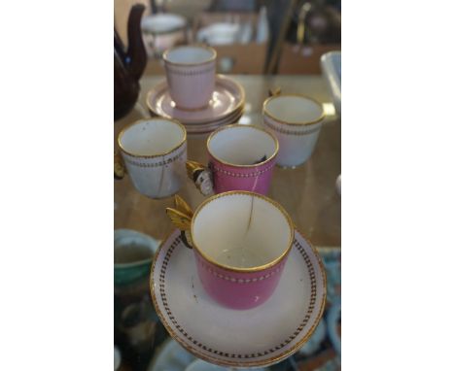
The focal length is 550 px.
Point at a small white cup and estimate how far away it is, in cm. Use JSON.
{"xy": [154, 155], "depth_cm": 46.8}
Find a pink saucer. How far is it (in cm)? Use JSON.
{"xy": [209, 114], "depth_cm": 58.2}
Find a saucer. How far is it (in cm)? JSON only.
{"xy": [237, 325], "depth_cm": 39.9}
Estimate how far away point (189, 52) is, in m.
0.60
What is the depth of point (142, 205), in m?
0.52
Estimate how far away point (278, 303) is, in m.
0.41
